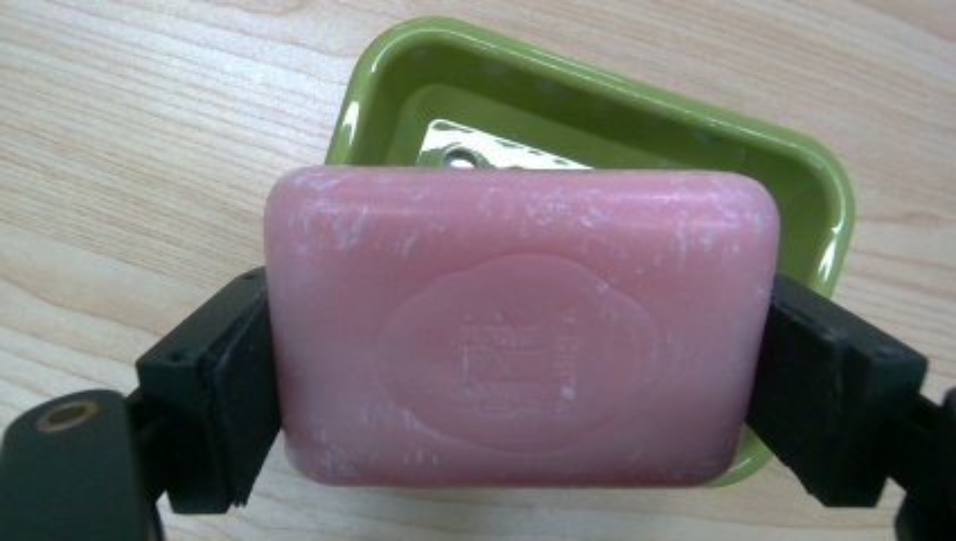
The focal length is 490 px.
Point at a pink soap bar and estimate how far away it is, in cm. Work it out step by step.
Position in the image: (519, 309)
Edge pixels: (274, 325), (761, 331)
Size in pixels = √((761 - 274)² + (331 - 325)²) = 487 px
Real size ≈ 7.2 cm
Depth = focal length · real size / size in pixels = 490 · 7.2 / 487 = 7.2 cm
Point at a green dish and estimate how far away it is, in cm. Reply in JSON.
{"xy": [463, 98], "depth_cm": 13.8}
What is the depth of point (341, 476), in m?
0.074
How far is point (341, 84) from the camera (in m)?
0.149
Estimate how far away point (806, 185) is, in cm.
12.6
